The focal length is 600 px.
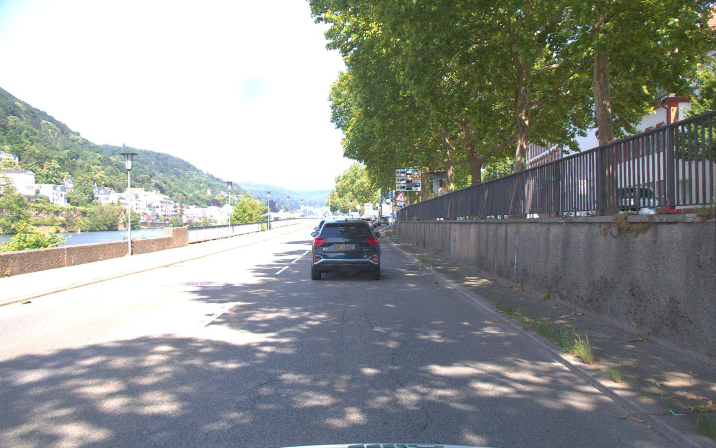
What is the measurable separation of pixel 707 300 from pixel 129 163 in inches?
945

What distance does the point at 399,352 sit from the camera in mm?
7019

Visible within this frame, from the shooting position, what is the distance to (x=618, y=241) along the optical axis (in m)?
8.17

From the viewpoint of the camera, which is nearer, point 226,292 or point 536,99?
point 226,292

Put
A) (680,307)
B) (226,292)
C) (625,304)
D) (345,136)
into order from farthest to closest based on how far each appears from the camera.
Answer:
(345,136)
(226,292)
(625,304)
(680,307)

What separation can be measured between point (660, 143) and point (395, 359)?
13.4ft

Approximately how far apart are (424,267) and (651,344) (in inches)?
508

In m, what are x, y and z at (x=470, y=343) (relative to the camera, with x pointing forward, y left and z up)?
(7.61, -1.35, -1.48)

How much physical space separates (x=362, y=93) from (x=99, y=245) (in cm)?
1683

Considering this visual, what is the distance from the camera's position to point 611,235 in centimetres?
840

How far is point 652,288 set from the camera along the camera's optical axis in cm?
722

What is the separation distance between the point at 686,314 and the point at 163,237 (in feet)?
91.0

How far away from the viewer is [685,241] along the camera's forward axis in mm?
6525

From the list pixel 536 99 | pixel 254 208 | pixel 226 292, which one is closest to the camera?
pixel 226 292

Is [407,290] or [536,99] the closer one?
[407,290]

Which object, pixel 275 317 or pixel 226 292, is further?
pixel 226 292

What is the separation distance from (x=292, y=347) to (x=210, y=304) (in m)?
4.25

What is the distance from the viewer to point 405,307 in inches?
421

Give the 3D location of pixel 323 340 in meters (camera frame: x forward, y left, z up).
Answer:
(7.73, 0.52, -1.47)

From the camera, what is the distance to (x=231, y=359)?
6611 millimetres

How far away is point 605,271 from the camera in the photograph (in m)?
8.57

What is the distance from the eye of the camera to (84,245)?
73.5 feet

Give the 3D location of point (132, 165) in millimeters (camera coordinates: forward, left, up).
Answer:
(25919, 9937, 2251)
